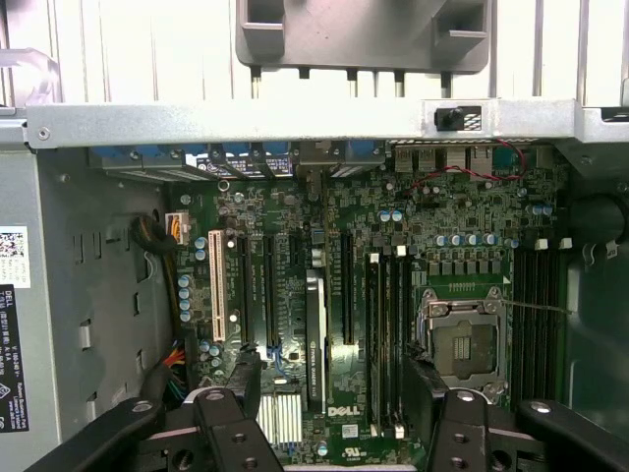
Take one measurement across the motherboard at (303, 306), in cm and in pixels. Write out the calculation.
Actual span ≈ 26.6 cm
Opposite edges: (180, 308), (509, 303)
Apparent span = sqrt((509 - 180)^2 + (308 - 303)^2) = 329 px
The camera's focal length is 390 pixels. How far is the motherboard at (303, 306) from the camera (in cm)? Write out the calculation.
Depth = focal length * actual span / apparent span = 390 * 26.6 / 329 = 31.5 cm
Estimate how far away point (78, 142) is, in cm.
15.2
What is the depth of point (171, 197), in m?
0.303
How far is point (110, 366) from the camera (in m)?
0.213
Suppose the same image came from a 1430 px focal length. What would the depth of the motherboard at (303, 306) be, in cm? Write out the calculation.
Depth = focal length * actual span / apparent span = 1430 * 26.6 / 329 = 115.6 cm
